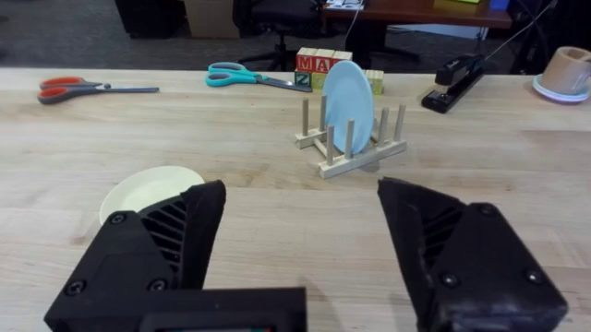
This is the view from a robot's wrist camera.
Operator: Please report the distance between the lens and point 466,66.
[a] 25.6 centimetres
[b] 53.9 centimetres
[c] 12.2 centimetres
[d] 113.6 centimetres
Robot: b
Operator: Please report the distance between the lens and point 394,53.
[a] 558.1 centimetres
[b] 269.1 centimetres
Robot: b
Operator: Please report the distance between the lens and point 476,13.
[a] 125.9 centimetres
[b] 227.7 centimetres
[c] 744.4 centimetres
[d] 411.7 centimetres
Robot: a
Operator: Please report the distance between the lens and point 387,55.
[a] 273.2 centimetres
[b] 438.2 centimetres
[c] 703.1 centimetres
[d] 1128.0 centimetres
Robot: a
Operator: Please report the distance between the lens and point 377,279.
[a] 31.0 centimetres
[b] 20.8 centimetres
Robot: a
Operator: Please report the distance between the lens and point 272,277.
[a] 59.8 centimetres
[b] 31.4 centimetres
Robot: b
